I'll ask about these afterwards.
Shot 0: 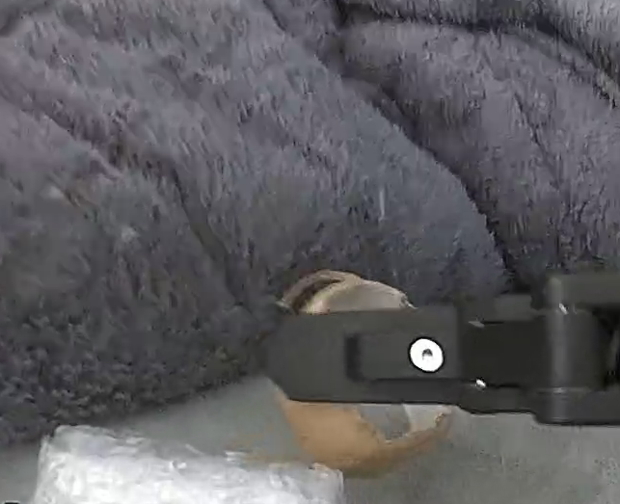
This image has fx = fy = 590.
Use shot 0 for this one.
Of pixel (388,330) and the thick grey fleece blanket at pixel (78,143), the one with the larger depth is the thick grey fleece blanket at pixel (78,143).
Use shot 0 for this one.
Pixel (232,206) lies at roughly 16 cm from the camera.
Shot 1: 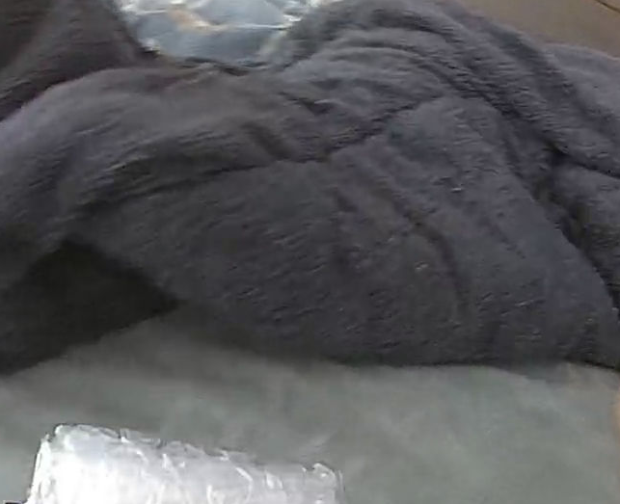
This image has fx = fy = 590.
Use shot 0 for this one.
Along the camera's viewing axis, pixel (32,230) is 12 cm out.
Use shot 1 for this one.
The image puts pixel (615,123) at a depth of 37 cm.
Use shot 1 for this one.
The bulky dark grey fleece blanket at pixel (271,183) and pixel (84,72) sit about 11 cm from each other.
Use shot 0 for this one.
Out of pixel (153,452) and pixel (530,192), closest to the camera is pixel (153,452).
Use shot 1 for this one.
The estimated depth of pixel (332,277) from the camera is 27 cm.
